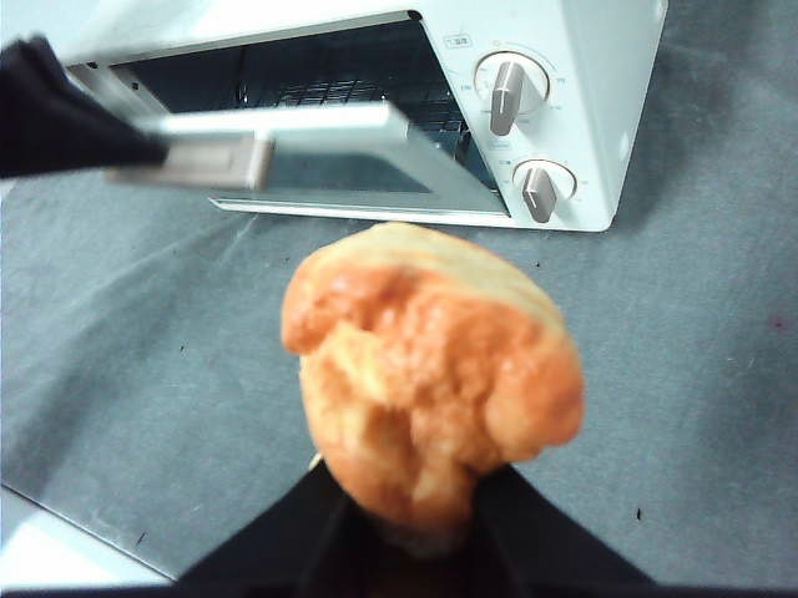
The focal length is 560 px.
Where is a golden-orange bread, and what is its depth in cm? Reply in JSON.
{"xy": [430, 375], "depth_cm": 7.9}
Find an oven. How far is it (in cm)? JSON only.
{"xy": [599, 75], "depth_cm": 27.7}
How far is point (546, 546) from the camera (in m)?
0.07
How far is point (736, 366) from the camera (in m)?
0.31
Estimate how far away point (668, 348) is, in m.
0.33
